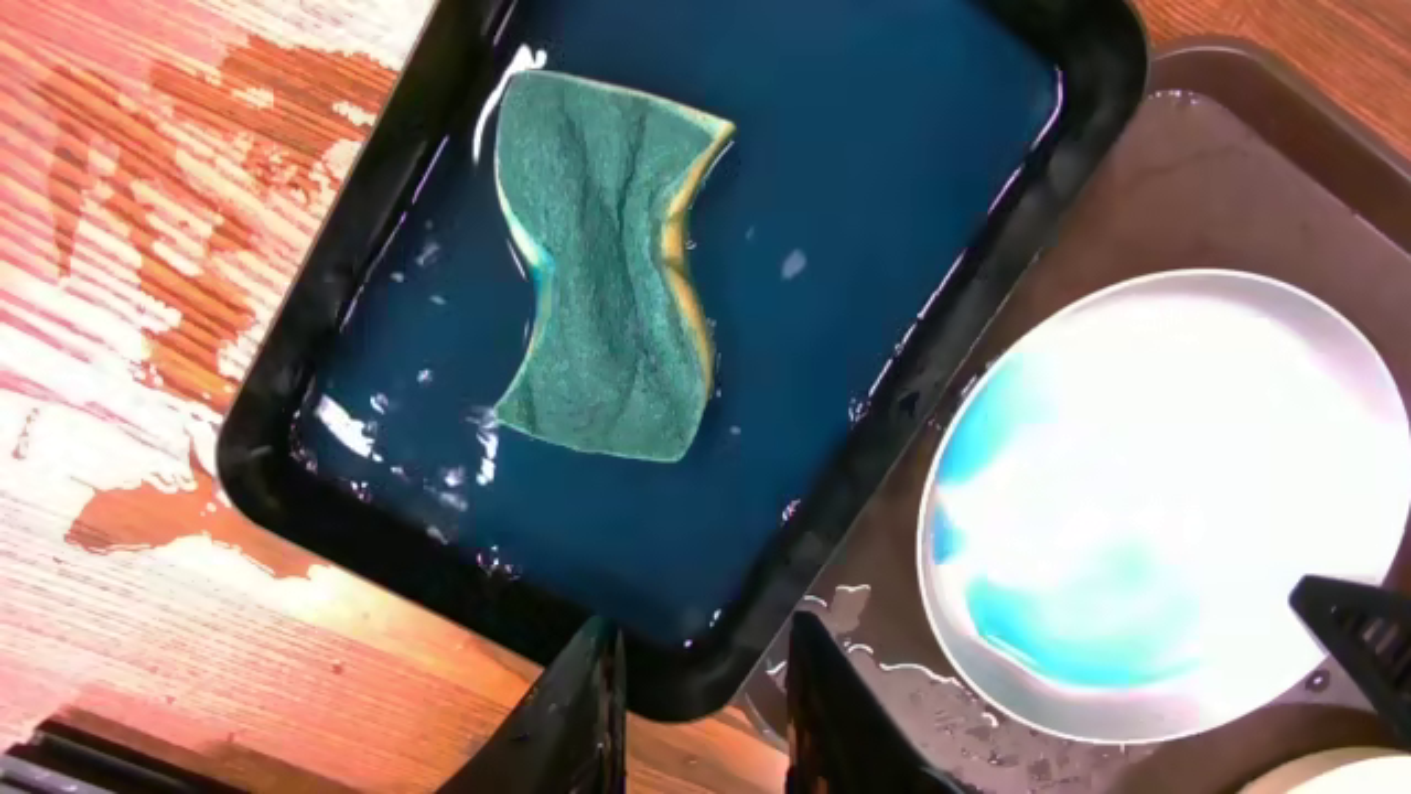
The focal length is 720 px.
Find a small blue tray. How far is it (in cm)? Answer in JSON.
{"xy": [885, 221], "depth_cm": 25.0}
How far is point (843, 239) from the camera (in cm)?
25.0
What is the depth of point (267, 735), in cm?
28.6
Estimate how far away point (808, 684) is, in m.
0.07
